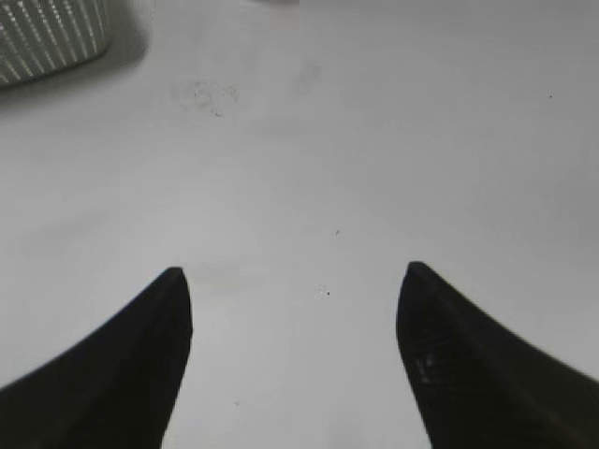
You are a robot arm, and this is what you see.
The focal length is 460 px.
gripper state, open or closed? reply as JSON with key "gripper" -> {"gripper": "open"}
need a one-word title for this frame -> Bare
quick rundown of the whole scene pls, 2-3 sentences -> Two dark gripper fingers reach in from the bottom corners, spread apart with nothing between them, over a pale grey surface with a few specks and smudges. Part of a grey basket-like container with rows of holes or slots sits in the top left corner. A sliver of something dark is cut off at the top edge.
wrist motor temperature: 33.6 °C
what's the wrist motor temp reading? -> The wrist motor temperature reads 33.6 °C.
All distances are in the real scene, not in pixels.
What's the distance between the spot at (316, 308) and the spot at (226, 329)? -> 0.066 m
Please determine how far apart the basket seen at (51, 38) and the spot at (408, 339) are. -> 0.418 m
